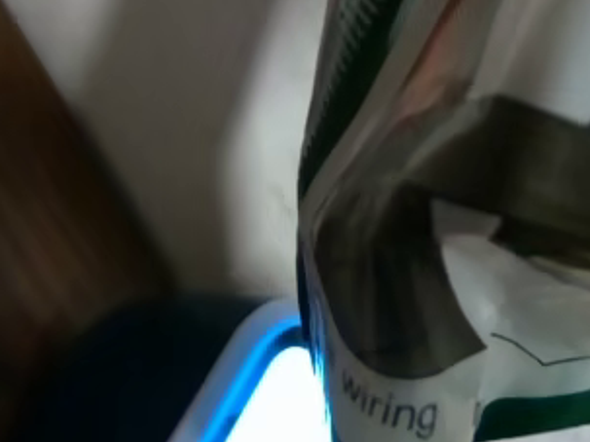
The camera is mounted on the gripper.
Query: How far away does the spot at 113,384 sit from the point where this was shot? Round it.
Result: Around 18 cm.
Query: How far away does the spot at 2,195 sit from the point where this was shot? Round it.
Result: Around 21 cm.
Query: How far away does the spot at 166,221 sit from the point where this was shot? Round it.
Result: Around 25 cm.
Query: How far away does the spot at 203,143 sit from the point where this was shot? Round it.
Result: Around 22 cm.
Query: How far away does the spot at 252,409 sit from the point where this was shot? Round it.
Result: Around 16 cm.
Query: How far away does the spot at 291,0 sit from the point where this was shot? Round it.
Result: Around 18 cm.
